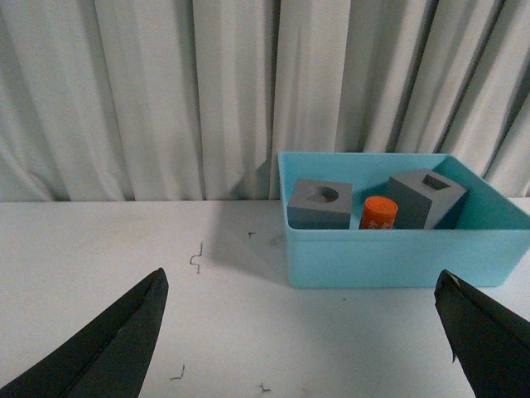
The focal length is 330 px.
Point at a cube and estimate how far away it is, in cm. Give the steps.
Location: (319, 205)
Opposite edges: (288, 203), (351, 203)
Size in pixels = 351 - 288 = 63 px
Actual size ~ 8.8 cm
Depth = focal length * actual size / size in pixels = 330 * 8.8 / 63 = 46.1 cm
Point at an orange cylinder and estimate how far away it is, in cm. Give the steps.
Location: (379, 211)
Opposite edges: (363, 212), (396, 212)
Size in pixels = 396 - 363 = 33 px
Actual size ~ 4.4 cm
Depth = focal length * actual size / size in pixels = 330 * 4.4 / 33 = 44.0 cm
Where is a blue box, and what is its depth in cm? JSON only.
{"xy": [328, 265], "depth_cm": 41.6}
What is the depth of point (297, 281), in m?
0.435
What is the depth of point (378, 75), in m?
0.529
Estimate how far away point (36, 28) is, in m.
0.450
